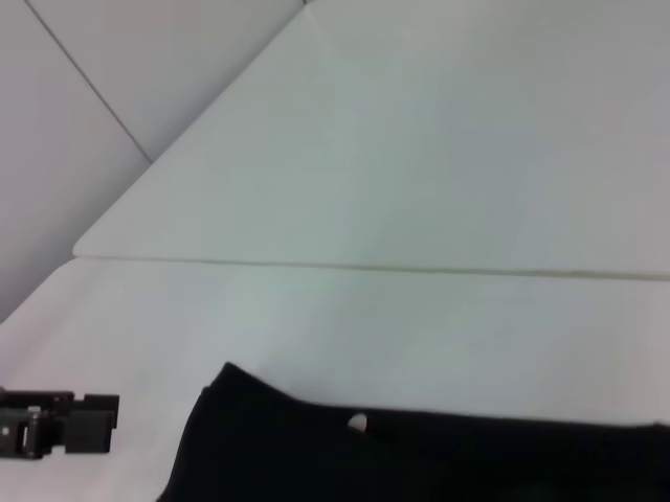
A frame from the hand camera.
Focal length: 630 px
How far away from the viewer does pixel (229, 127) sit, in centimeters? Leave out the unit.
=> 80.0
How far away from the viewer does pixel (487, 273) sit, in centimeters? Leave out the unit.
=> 39.4
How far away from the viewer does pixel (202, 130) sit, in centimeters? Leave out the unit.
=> 83.9
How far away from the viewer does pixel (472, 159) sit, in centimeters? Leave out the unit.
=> 49.5
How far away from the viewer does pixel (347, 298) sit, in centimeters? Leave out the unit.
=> 43.8
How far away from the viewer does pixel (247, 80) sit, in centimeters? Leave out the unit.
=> 91.2
